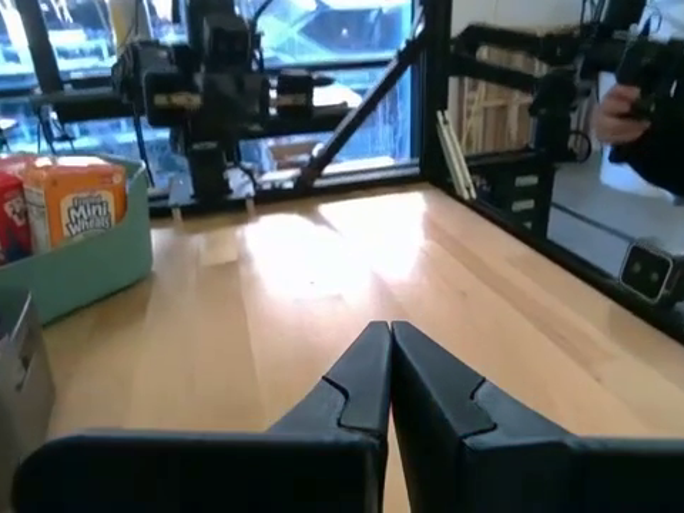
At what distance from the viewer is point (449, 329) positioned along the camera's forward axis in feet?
1.297

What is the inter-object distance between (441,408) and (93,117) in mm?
1275

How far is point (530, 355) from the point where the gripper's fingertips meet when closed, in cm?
29.1

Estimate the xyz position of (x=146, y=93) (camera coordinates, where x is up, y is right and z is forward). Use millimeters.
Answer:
(171, -206, 484)

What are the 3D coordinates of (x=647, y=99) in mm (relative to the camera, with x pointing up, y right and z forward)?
(154, 298, 447)

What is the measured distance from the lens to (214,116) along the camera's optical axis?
0.502 m

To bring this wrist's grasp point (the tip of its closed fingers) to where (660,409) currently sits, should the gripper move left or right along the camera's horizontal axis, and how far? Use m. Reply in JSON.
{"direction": "right", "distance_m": 0.202}

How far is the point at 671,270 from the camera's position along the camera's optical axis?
0.376m

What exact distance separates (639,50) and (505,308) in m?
0.274

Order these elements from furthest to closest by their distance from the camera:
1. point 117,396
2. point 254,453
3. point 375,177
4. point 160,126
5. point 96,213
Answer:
point 375,177 > point 160,126 > point 96,213 > point 117,396 > point 254,453

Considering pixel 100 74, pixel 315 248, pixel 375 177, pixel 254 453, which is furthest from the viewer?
pixel 100 74

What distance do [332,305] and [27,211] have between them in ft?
0.968

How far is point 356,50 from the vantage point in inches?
131.65

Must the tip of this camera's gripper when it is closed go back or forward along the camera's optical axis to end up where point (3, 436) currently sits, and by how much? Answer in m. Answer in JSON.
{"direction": "forward", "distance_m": 0.143}

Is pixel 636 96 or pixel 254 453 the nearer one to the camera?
pixel 254 453

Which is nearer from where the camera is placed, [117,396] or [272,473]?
[272,473]

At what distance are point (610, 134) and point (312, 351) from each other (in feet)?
1.234

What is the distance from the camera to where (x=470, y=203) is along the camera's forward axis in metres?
0.676

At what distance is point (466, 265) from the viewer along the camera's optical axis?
1.649 feet

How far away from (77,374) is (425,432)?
0.374 m

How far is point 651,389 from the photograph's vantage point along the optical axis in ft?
1.048

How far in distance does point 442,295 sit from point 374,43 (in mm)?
3304

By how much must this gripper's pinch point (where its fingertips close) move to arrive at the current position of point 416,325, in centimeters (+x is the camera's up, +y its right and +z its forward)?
(-4.1, 5.5, 29.5)

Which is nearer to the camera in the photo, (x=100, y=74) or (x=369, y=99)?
(x=369, y=99)

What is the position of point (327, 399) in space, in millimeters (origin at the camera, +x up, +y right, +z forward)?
(-21, -2, 67)

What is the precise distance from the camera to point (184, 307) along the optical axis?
452 millimetres

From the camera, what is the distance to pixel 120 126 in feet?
3.780
